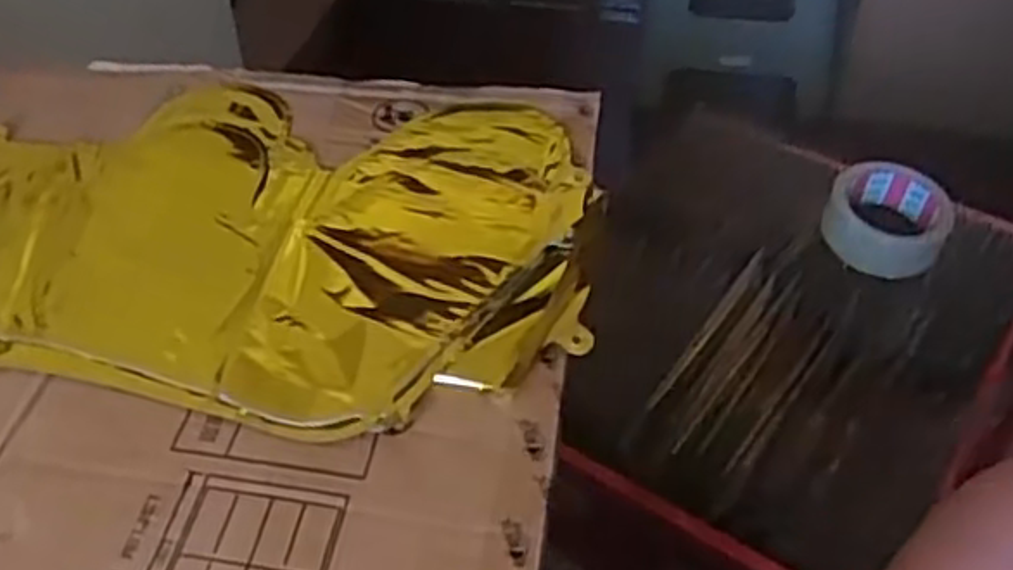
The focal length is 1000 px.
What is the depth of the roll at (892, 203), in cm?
86.4
